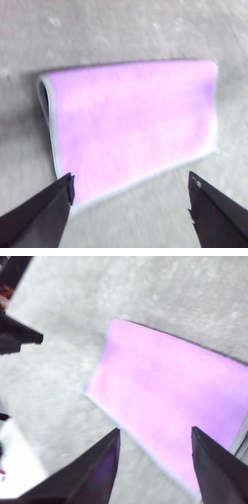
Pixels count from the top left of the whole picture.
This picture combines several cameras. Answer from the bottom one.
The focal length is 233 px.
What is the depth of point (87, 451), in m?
0.096
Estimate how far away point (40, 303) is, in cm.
57.8
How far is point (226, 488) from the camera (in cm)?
7.7
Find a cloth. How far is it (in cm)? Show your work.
Pixel: (176, 393)
Edge pixels: (150, 455), (199, 346)
Size in the image = √((199 − 150)² + (455 − 346)²) = 120 px
Real size ≈ 12.7 cm
Distance from the camera = focal length × real size / size in the image = 233 × 12.7 / 120 = 24.7 cm
